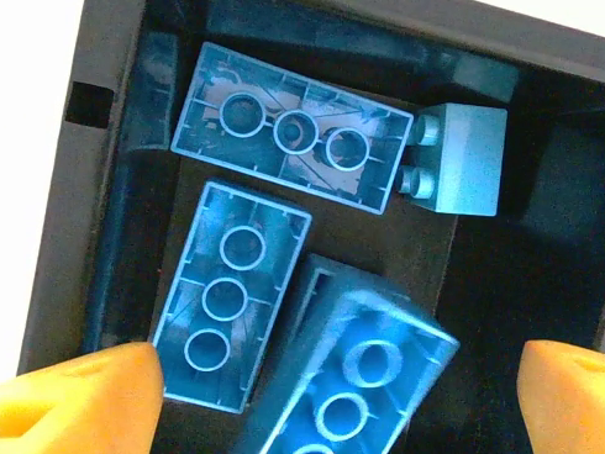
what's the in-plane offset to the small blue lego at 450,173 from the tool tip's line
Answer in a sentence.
The gripper is lined up with the small blue lego at 450,173 once it moves 1.3 in to the right and 0.6 in up.
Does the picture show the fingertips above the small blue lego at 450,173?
No.
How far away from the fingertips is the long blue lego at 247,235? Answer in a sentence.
The long blue lego at 247,235 is located 2.4 in from the end effector's fingertips.
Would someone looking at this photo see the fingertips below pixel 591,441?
No.
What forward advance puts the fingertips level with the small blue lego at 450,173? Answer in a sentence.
The forward distance from the fingertips along the tool axis to the small blue lego at 450,173 is 2.3 in.
